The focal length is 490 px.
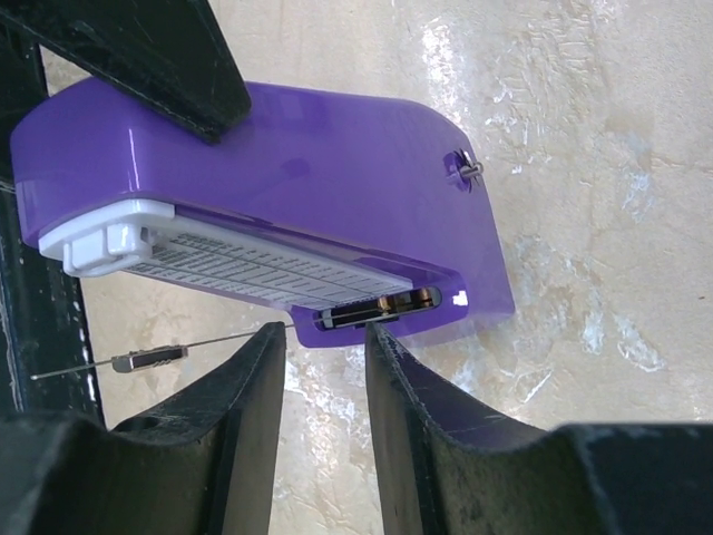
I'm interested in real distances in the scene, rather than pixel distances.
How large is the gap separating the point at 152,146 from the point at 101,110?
0.011m

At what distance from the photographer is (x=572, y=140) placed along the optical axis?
25.5 centimetres

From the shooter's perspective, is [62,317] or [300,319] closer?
[300,319]

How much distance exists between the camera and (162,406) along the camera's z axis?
8.3 centimetres

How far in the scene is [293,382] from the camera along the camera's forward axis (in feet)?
0.947

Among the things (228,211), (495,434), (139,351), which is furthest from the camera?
(139,351)

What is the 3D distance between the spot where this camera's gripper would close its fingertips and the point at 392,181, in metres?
0.063

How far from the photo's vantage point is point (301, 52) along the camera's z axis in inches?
11.48

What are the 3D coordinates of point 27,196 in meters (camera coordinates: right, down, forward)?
(-0.066, -0.014, 0.092)

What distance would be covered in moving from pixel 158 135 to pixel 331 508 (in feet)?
0.843

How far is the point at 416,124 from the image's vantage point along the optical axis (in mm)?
191

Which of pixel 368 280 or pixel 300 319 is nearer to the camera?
pixel 368 280

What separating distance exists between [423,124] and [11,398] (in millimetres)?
343

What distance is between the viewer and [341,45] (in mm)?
286

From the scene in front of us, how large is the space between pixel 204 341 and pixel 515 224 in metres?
0.198

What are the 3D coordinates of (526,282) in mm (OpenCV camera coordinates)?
(89, 8, 259)

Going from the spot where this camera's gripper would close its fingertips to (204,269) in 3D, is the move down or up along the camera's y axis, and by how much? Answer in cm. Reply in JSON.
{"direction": "up", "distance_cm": 2.8}

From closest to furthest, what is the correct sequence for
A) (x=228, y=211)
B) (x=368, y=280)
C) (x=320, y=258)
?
1. (x=228, y=211)
2. (x=320, y=258)
3. (x=368, y=280)

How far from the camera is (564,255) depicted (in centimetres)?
25.5

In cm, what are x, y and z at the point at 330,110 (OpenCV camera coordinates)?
(-0.8, -4.5, 13.9)

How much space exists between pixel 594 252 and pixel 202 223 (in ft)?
0.715

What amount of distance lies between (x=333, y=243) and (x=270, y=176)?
0.027 meters

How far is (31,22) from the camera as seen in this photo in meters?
0.065

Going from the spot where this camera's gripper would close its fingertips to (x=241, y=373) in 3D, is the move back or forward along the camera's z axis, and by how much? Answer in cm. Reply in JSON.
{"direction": "back", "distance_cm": 4.9}

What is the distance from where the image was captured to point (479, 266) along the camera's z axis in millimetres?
212

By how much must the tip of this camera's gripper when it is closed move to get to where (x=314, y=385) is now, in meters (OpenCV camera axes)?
(-0.014, 0.041, 0.138)

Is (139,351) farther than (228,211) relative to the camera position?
Yes
